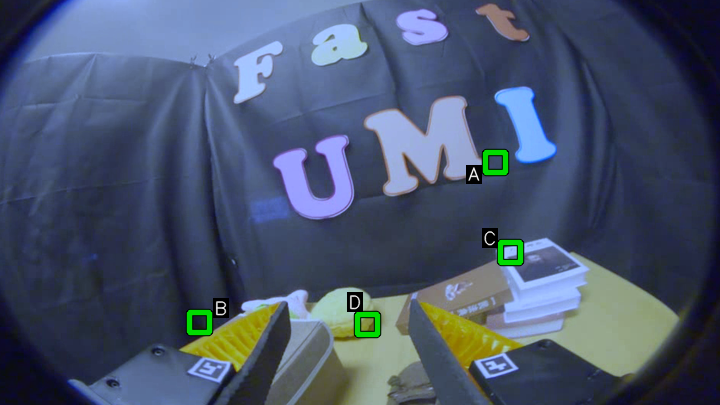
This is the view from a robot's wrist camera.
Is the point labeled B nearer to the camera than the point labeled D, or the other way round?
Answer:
The point labeled D
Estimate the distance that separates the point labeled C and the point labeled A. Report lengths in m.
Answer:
0.355 m
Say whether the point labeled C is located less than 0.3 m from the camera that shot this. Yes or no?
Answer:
No
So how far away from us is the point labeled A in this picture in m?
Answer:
0.760 m
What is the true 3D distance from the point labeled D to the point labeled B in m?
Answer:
0.806 m
